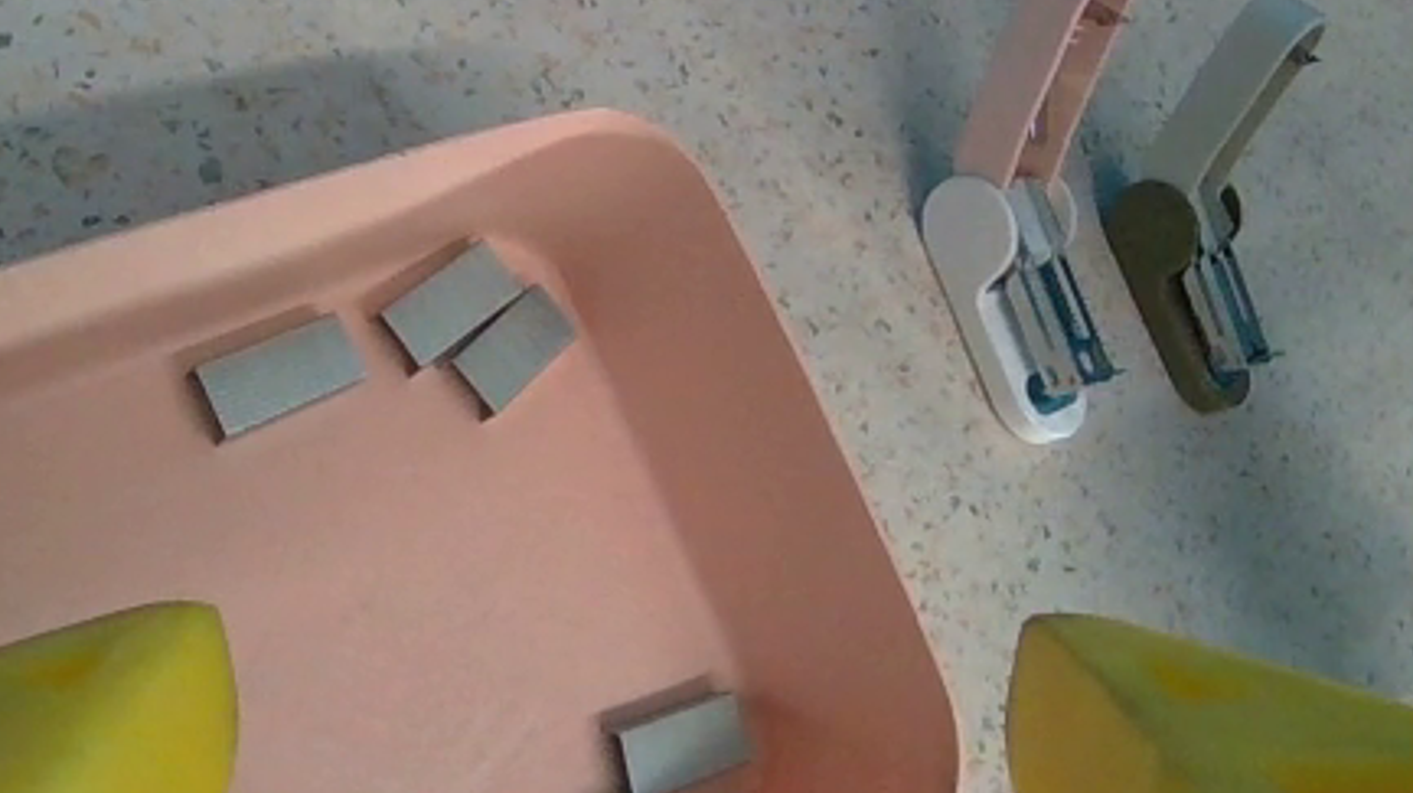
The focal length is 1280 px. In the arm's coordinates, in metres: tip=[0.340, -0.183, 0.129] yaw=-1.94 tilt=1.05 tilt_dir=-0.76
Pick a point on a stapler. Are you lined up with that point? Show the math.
Stapler: pixel (1016, 249)
Spot straight below the gripper: (172, 755)
Offset right in the image ≈ 0.169 m
Offset up in the image ≈ 0.112 m
Image right, in the arm's axes = (cos(yaw), sin(yaw)) = (cos(-1.94), sin(-1.94)) = (-0.361, -0.933)
Image up, in the arm's axes = (-sin(yaw), cos(yaw)) = (0.933, -0.361)
Move = offset right × image right + offset up × image up = 0.169 × (-0.361, -0.933) + 0.112 × (0.933, -0.361) = (0.043, -0.198) m
Target = tip + move = (0.340, -0.183) + (0.043, -0.198) = (0.383, -0.381) m
Distance to move = √(0.043² + (-0.198)²) = 0.203 m
Lined up (within 0.02 m)? 0.203 ≥ 0.02, so no
